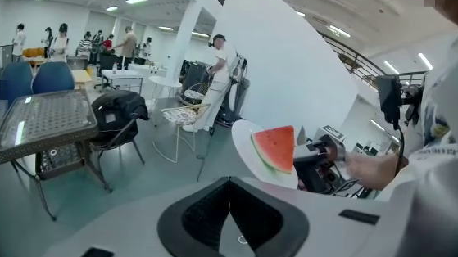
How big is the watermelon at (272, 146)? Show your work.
Physical size ~ 5.9 cm
Endpoints: (272, 129), (272, 167)
Size in the image = 167 - 129 = 38 px
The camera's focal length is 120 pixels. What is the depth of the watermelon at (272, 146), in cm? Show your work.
Distance from the camera = focal length * physical size / size in the image = 120 * 5.9 / 38 = 18.6 cm
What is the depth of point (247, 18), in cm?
271.6
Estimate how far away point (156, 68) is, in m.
4.49
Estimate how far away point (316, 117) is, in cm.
257.5
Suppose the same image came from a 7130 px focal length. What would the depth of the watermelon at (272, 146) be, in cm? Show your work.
Distance from the camera = focal length * physical size / size in the image = 7130 * 5.9 / 38 = 1107.0 cm
